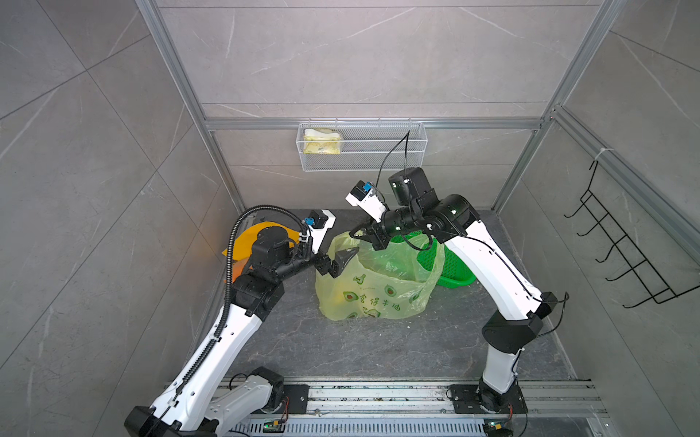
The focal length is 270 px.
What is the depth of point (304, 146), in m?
0.886
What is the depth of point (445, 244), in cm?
49.5
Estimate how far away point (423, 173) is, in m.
0.504
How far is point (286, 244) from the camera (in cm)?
50.6
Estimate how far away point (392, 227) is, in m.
0.561
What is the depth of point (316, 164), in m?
0.982
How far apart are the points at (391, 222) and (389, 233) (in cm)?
2.7
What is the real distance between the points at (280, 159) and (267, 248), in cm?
68.3
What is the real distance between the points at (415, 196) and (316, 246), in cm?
22.8
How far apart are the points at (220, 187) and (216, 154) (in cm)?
14.2
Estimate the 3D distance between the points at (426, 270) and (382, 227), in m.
0.295
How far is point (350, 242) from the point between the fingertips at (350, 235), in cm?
2.0
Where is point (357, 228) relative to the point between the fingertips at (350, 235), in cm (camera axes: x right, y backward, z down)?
1.7, 3.4, -1.6
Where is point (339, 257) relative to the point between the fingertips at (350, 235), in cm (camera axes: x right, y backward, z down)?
-2.1, 9.0, 4.6
